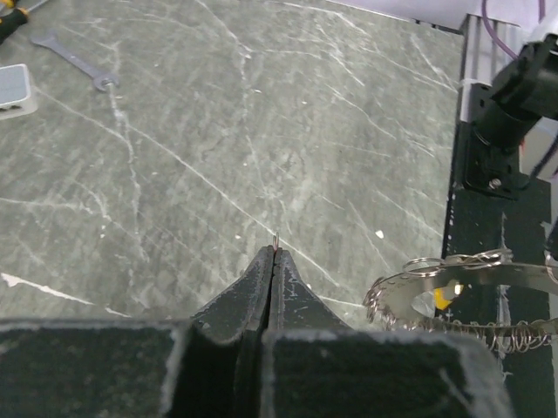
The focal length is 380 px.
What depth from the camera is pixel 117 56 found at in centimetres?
55.2

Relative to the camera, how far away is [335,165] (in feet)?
1.552

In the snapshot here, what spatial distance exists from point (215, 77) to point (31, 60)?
0.258m

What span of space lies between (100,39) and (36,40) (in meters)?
0.087

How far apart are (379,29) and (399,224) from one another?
370 millimetres

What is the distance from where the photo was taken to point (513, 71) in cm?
39.7

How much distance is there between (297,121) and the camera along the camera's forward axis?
508 mm

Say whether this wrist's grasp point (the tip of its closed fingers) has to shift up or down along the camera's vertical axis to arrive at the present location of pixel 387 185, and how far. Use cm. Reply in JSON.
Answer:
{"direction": "up", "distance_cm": 4.7}

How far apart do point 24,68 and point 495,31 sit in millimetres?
725

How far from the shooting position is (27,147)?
462 mm

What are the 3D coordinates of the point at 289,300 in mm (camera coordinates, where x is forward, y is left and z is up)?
(91, -3, -22)

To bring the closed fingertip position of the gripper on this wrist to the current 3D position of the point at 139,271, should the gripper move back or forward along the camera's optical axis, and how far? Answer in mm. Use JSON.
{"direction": "forward", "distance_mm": 243}

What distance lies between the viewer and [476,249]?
421 millimetres

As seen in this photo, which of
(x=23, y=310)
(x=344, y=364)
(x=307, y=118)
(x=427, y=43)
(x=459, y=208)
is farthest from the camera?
(x=427, y=43)

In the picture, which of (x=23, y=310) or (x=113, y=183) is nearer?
(x=23, y=310)

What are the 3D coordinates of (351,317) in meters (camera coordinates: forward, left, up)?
(0.379, -0.074, -0.110)

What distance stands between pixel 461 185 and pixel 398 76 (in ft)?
0.676

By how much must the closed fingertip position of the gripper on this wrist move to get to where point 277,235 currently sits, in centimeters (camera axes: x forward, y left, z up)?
(27.1, 0.0, -1.1)

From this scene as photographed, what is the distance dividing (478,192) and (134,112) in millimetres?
452

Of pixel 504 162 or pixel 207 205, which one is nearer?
pixel 207 205

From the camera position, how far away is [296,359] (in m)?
0.032

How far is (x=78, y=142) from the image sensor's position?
0.470 metres

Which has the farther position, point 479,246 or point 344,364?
point 479,246

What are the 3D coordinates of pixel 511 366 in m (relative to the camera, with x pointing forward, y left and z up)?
(0.357, -0.228, -0.154)

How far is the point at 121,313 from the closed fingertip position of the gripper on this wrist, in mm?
280

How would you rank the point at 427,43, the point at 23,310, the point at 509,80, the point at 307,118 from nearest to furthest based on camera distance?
the point at 23,310 → the point at 509,80 → the point at 307,118 → the point at 427,43

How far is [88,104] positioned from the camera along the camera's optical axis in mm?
502
